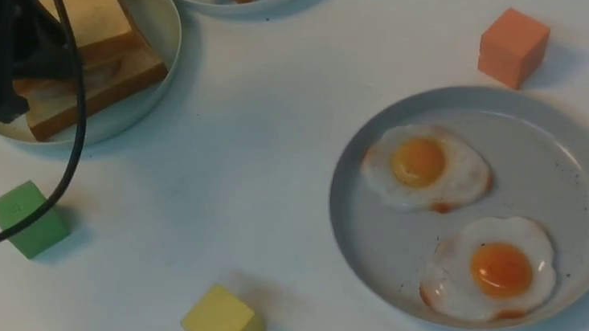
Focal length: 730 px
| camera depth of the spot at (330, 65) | 59 centimetres |
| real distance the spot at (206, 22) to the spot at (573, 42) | 29 centimetres |
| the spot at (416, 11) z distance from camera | 60 centimetres |
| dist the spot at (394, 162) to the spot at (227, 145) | 13 centimetres |
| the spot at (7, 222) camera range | 50 centimetres |
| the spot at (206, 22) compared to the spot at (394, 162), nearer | The spot at (394, 162) |
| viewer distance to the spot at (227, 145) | 56 centimetres |
